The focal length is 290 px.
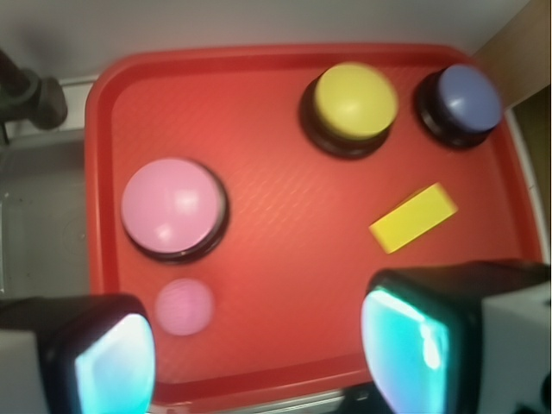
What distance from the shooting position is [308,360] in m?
0.228

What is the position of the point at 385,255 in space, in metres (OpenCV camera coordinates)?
(0.109, 0.039, 0.248)

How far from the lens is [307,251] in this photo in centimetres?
24.2

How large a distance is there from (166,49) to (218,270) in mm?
212

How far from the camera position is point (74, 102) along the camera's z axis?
26.2cm

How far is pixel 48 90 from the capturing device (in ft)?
0.781

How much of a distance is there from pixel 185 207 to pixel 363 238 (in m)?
0.153

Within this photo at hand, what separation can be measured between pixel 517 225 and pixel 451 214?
0.083 metres

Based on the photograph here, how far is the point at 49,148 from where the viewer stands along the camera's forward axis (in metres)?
0.249

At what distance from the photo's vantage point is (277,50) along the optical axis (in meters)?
0.268

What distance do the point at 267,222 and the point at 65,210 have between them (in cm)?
17.8

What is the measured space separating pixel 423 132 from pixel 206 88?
21.2cm

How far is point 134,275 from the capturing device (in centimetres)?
22.6

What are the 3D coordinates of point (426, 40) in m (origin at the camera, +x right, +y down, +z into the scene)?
(0.176, -0.182, 0.286)

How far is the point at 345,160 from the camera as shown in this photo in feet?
0.845

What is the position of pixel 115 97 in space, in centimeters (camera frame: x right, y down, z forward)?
(-13.5, -10.4, 25.3)

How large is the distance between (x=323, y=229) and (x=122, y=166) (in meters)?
0.184

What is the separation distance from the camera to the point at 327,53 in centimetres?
27.2
